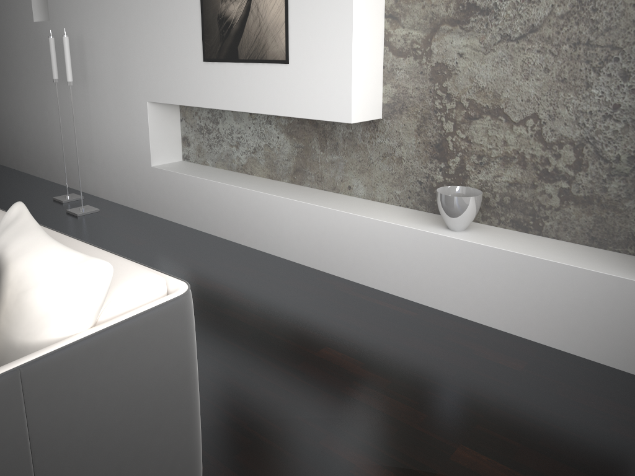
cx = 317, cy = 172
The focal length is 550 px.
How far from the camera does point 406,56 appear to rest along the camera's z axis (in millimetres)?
2869

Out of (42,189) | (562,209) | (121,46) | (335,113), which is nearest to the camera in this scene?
(562,209)

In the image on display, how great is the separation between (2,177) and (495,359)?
5.04 metres

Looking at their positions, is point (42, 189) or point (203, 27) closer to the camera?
point (203, 27)

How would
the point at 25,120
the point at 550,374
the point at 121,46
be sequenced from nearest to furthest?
1. the point at 550,374
2. the point at 121,46
3. the point at 25,120

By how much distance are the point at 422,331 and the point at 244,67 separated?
5.96 feet

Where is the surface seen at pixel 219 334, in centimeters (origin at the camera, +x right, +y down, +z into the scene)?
(-44, 73, 244)

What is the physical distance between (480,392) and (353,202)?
1.34m

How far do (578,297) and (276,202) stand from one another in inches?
67.6

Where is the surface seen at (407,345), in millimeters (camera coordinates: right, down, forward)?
(387, 747, 2356)

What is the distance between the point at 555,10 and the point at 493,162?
74 cm

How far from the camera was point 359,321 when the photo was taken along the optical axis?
8.40 feet

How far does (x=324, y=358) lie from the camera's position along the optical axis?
2259mm

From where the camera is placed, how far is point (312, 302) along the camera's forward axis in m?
2.75

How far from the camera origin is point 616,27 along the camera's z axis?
7.31 ft

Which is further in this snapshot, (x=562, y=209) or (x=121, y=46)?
(x=121, y=46)

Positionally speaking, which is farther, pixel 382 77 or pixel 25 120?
pixel 25 120

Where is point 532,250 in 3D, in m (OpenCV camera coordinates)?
(0.94, 0.34, 2.40)

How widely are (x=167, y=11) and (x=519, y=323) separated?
9.39 ft

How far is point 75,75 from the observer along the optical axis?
4.60 meters

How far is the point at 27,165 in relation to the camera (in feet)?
18.2

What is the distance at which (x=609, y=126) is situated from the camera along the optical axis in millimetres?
2307

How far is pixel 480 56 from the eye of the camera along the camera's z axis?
2.61 m
